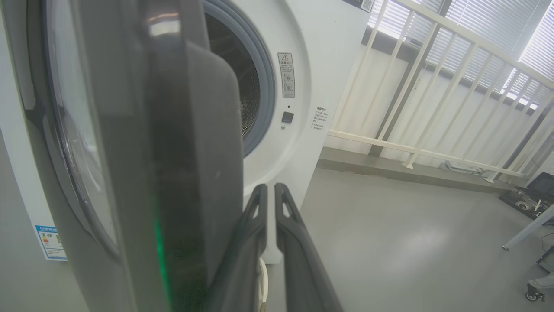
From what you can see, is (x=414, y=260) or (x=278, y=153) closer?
(x=278, y=153)

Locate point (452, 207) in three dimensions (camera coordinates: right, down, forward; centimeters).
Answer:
(121.2, 27.5, 143.9)

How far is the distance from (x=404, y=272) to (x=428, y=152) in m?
1.292

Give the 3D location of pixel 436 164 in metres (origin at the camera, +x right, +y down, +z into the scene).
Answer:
(1.388, -0.030, 1.835)

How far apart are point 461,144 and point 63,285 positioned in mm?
2449

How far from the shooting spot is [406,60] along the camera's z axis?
1.412m

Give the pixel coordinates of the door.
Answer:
(190, 152)

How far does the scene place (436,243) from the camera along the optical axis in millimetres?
1013

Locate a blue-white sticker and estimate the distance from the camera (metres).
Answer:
[51, 240], 0.458 metres

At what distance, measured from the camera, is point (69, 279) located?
0.484m

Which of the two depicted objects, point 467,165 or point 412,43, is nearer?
point 412,43

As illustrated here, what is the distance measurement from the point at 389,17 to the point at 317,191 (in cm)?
112.6

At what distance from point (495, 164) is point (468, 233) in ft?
3.972

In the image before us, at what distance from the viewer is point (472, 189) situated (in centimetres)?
181.2

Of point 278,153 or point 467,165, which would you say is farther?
point 467,165

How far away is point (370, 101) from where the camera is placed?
150.5 cm

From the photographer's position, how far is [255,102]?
17.03 inches

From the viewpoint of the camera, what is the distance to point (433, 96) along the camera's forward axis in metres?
1.557

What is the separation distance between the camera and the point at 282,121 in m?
0.458
